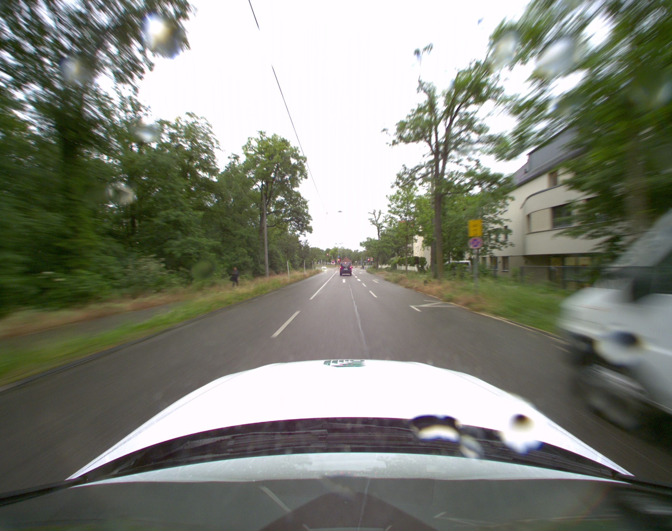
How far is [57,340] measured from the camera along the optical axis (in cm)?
507

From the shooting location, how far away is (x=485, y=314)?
308 inches

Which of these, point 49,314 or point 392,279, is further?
point 392,279

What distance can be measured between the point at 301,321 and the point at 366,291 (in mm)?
8090

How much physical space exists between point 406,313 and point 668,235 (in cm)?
636

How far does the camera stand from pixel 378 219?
148ft

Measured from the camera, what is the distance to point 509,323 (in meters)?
6.72

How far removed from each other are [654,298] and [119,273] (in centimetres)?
2240

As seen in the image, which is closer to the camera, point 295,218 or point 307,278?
point 307,278

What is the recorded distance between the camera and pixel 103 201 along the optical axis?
17.2 meters

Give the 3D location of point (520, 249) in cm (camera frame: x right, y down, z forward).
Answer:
(1554, -122, 2170)

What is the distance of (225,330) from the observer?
643 cm

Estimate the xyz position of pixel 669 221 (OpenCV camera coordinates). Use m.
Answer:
(2.71, -0.35, 2.07)

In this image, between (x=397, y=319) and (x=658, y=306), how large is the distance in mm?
5397

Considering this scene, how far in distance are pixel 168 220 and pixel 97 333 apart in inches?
580

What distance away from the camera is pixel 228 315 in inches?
337

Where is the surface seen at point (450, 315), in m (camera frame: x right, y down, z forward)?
(3.39, 1.57, 7.78)

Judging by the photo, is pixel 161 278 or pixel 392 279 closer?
pixel 161 278

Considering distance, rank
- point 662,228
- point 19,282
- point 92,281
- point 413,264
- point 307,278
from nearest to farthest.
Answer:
point 662,228
point 19,282
point 92,281
point 307,278
point 413,264

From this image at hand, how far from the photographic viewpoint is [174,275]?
19903 millimetres

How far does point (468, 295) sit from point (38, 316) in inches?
573

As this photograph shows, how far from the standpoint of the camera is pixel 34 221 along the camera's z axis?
8609mm

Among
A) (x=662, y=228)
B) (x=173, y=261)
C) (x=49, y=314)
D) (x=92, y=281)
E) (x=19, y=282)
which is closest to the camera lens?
(x=662, y=228)
